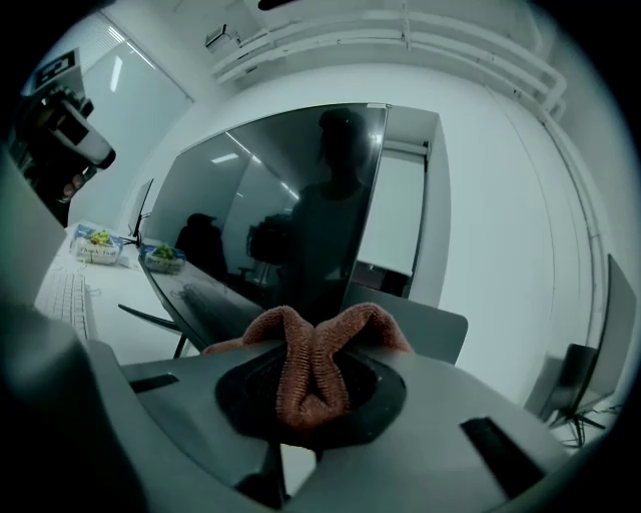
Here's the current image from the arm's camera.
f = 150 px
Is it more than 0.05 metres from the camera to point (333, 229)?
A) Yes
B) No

A) Yes

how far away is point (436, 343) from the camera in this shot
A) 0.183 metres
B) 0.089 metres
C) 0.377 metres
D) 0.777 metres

A) 0.183 metres

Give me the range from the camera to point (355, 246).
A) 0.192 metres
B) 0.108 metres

B) 0.108 metres

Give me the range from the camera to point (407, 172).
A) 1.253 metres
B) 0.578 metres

B) 0.578 metres

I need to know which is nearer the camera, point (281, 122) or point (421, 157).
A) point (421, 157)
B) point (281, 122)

B) point (281, 122)

